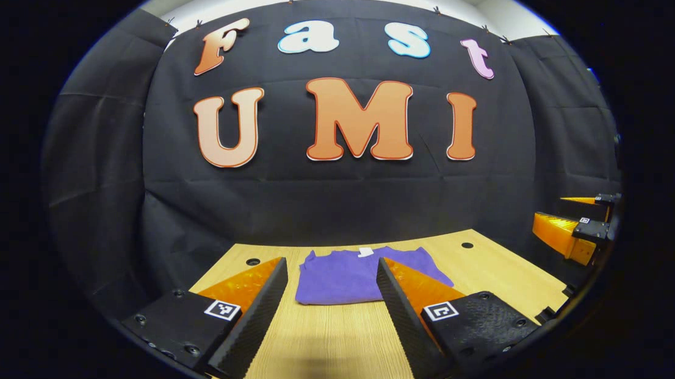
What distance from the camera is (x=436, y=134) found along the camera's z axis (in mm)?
667

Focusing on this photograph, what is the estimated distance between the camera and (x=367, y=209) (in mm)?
750

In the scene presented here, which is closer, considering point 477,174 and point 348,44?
point 348,44

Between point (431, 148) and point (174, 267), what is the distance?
1.359m

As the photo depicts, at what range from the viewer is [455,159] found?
0.705 meters

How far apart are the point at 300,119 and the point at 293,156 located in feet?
0.506

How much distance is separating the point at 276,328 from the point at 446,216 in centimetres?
81.1

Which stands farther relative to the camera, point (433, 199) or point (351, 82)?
point (433, 199)

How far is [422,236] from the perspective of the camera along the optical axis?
80.7 cm

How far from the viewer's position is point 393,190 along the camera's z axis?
2.383 feet

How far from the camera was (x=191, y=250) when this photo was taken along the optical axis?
0.734m

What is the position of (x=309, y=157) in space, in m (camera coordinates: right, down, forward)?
(-0.098, -0.126, 0.664)

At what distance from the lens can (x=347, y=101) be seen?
609mm

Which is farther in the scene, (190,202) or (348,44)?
(190,202)

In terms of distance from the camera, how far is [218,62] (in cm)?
53.1

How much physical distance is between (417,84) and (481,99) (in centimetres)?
35.9

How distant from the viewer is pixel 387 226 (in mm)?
781

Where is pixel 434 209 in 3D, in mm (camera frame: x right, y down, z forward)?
(417, 99, 766)

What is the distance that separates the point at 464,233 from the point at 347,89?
88.6cm

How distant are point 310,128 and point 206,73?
0.563 m

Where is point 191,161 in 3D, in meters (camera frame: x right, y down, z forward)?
(-0.607, -0.127, 0.640)
